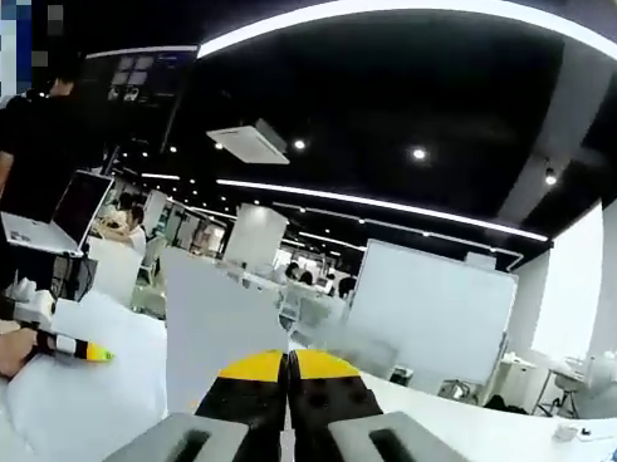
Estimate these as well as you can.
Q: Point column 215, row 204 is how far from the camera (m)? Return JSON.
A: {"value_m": 4.91}
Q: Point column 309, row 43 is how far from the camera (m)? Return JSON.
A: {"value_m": 1.93}
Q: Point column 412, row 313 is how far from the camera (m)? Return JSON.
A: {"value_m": 1.22}
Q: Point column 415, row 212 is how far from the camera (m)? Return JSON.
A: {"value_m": 4.49}
